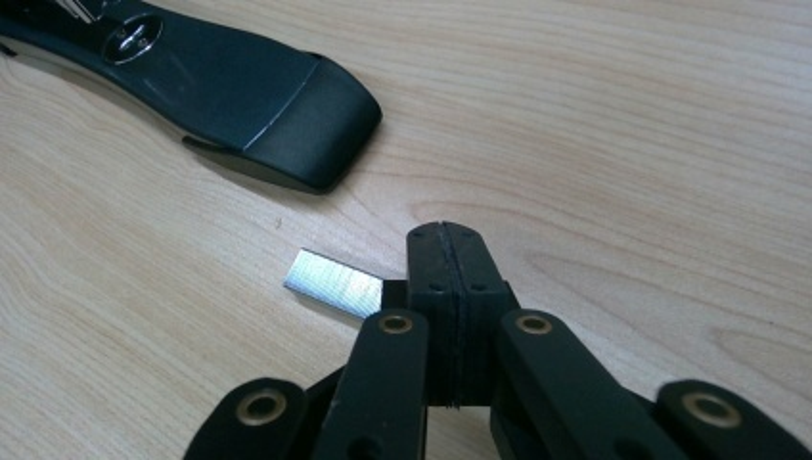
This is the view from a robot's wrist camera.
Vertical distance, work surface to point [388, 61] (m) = 0.000
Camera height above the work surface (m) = 0.119
